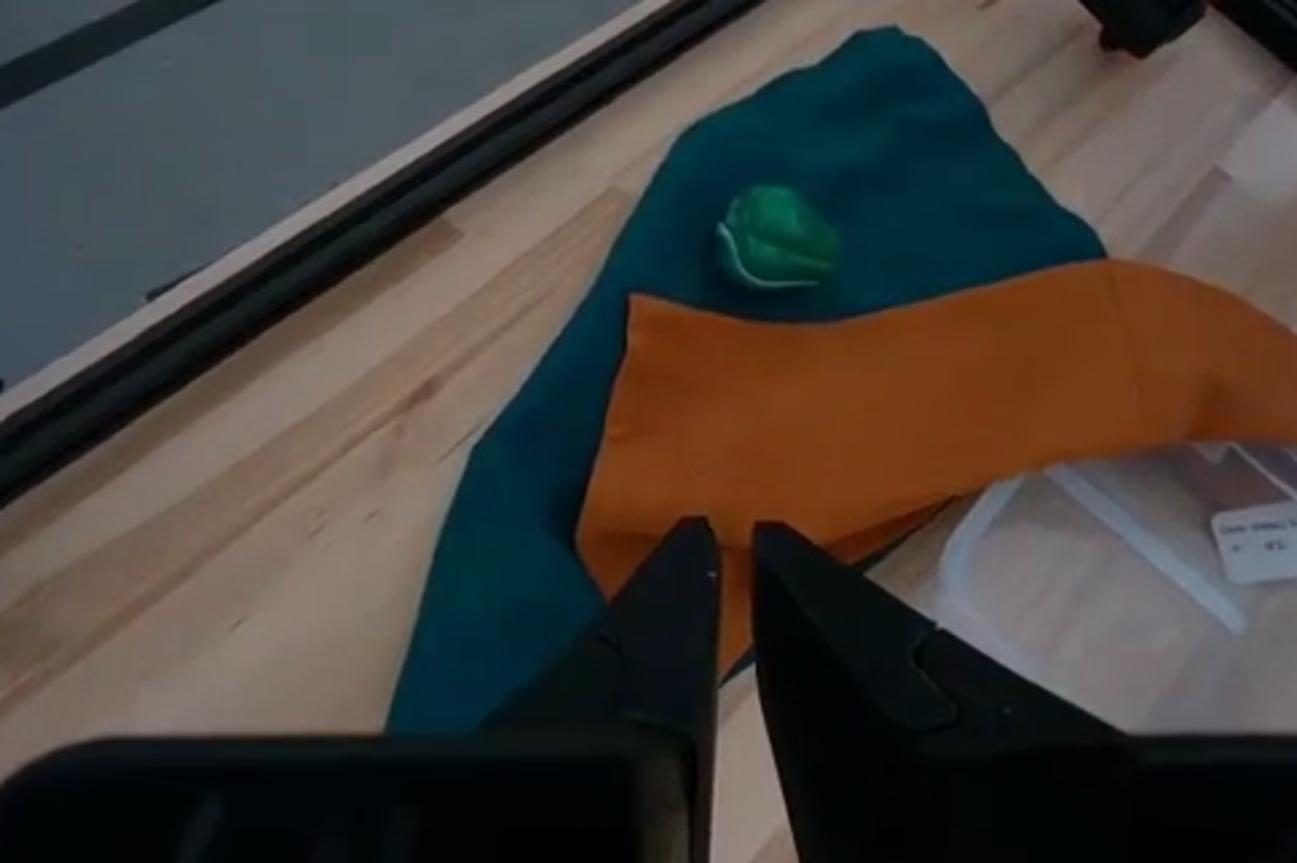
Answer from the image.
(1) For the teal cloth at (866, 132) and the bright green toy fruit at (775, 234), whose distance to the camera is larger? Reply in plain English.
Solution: Between the teal cloth at (866, 132) and the bright green toy fruit at (775, 234), the one lying at greater depth is the teal cloth.
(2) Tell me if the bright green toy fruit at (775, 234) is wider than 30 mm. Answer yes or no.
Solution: Yes
